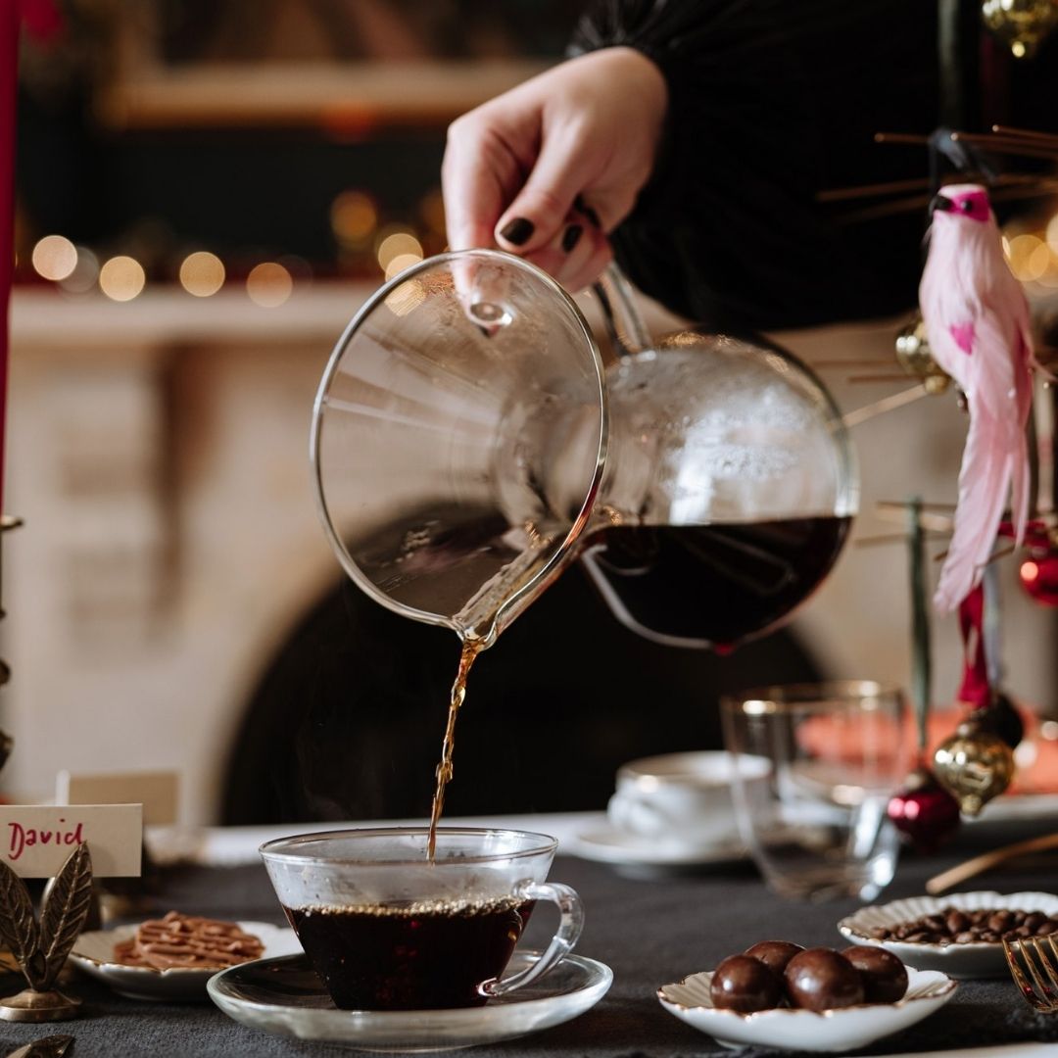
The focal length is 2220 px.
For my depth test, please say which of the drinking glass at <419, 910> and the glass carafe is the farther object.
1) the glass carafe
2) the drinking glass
1
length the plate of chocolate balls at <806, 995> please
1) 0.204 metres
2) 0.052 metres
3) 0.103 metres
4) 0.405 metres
3
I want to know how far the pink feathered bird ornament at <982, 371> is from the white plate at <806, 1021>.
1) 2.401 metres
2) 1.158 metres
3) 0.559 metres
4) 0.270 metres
4
